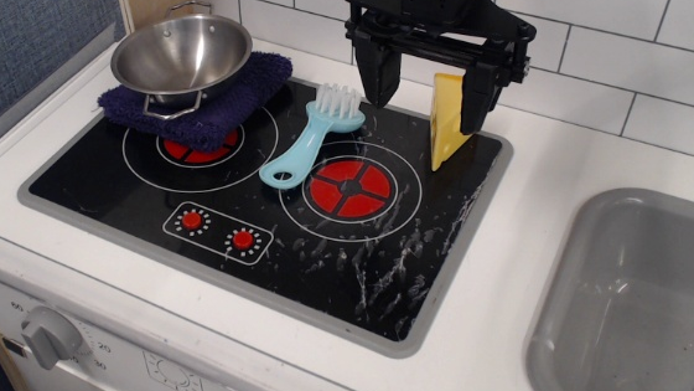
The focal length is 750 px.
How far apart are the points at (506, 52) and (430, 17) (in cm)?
4.2
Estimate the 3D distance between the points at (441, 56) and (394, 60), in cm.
4.0
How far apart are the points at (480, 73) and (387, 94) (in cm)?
7.2
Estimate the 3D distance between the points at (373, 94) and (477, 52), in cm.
6.7
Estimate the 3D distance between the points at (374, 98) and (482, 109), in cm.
6.6
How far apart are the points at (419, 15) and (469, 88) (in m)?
0.046
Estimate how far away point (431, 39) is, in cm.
39.7
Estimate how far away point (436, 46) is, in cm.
39.2
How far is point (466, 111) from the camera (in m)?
0.399
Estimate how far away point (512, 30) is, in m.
0.366
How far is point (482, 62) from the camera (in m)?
0.374
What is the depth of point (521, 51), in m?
0.369
